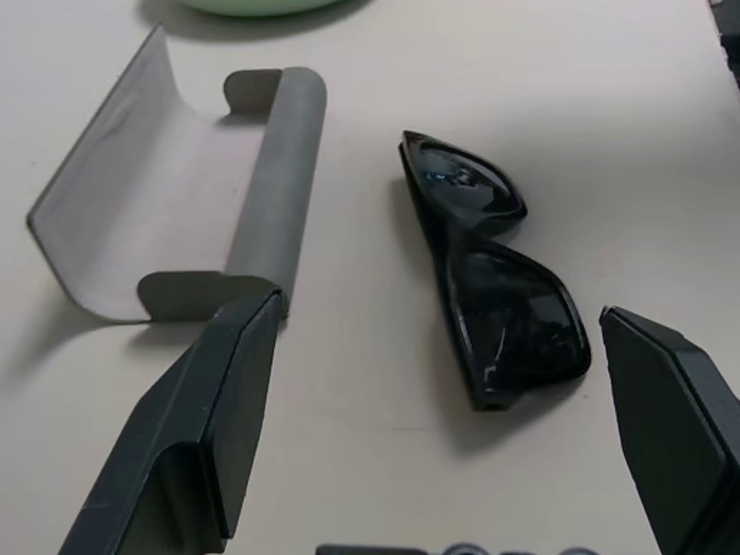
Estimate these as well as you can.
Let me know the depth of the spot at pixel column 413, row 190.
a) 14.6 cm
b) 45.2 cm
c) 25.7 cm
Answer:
c
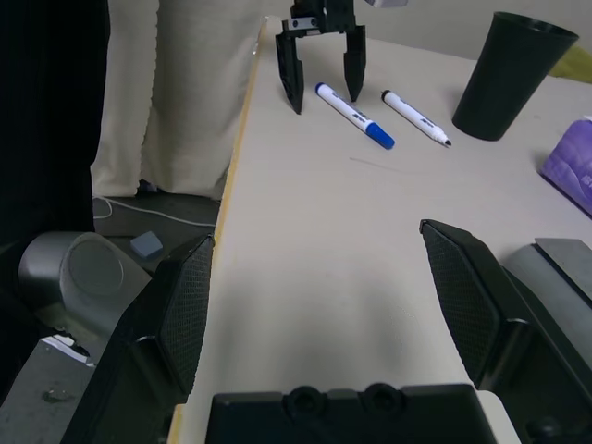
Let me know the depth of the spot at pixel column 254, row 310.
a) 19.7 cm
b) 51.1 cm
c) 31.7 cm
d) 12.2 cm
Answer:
a
